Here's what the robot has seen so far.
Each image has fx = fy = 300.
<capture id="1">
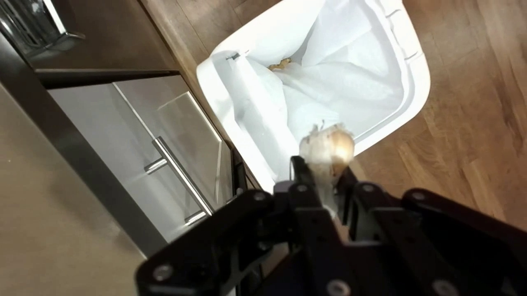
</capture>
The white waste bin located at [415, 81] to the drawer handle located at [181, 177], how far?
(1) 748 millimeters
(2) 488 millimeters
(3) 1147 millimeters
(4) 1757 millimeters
(2)
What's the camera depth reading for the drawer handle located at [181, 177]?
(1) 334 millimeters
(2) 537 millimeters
(1)
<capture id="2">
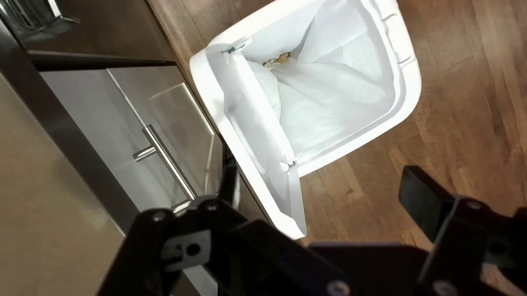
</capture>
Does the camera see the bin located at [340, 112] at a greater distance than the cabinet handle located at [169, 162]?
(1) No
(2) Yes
(2)
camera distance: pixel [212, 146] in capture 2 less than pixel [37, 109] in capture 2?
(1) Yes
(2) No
(2)
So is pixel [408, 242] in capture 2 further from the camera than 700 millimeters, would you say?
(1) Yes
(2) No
(1)
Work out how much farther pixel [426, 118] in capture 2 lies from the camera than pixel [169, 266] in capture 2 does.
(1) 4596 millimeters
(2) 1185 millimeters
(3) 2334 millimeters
(2)
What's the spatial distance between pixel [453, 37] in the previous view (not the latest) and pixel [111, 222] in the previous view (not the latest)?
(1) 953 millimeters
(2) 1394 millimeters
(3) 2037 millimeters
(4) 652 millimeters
(2)
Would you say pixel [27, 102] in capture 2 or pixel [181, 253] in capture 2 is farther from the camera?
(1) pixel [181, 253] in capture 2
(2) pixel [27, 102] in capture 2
(2)
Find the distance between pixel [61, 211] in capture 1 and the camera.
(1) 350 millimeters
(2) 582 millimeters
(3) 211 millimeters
(3)
